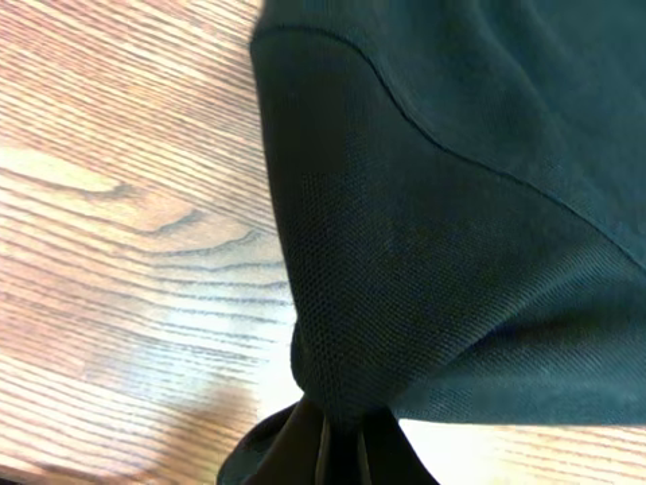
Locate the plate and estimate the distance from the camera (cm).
No plate visible

Work out how far the point at 234,325 is from the camera's viewpoint.
24.7 cm

In this image, which is closer: the point at 442,458 or the point at 174,53?
The point at 174,53

Where in the image can you see the cloth?
491,202

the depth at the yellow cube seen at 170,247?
Not in this picture

